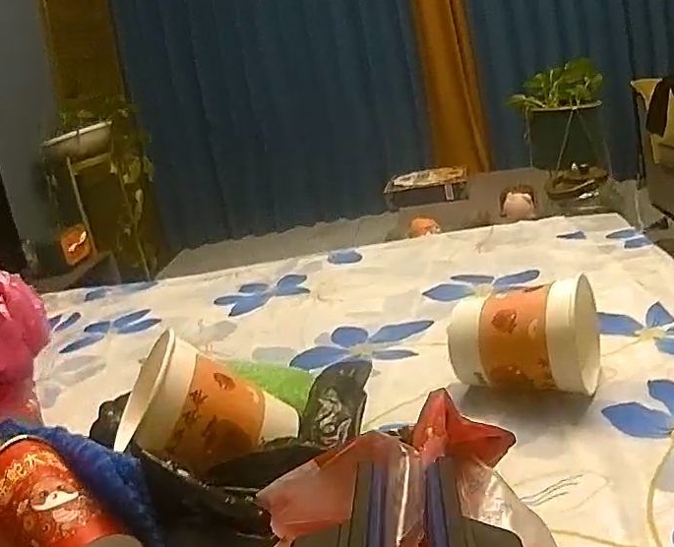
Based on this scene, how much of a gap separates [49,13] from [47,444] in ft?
10.058

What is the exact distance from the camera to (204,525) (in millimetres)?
248

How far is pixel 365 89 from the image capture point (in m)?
3.275

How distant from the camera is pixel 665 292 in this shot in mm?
437

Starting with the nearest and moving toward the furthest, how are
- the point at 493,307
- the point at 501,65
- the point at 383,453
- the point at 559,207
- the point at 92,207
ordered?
the point at 383,453, the point at 493,307, the point at 559,207, the point at 92,207, the point at 501,65

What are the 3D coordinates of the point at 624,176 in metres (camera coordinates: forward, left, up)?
(3.168, -1.612, 0.583)

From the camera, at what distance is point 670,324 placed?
0.390 metres

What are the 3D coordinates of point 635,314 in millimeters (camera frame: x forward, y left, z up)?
(416, -221, -27)

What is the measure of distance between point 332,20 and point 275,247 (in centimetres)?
129.4

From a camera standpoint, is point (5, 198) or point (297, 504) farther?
point (5, 198)

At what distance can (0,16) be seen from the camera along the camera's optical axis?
221.3 cm

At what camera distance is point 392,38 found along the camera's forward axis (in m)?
3.169

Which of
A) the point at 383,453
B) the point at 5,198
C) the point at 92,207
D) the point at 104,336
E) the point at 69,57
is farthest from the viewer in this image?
the point at 69,57

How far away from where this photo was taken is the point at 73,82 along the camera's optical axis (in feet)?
9.317

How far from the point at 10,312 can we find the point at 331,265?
0.488 meters

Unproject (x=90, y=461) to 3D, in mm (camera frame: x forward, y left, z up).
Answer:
(260, 118, -85)

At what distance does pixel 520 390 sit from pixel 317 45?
3.175 m

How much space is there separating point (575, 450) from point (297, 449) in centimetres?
14.6

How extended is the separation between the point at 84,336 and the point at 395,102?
9.497 ft

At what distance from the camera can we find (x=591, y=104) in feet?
4.309

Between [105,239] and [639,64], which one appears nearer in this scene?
[105,239]

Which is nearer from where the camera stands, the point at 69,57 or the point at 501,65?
the point at 69,57

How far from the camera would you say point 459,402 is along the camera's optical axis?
36.3 cm
